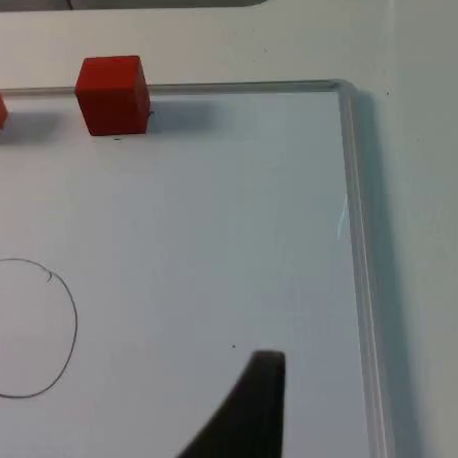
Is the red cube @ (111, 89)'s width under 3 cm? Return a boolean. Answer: False
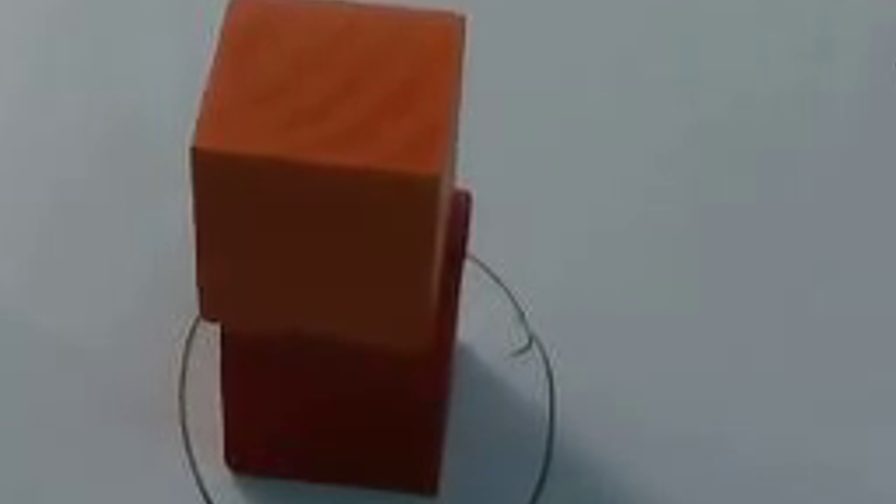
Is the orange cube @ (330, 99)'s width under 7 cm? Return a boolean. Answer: True
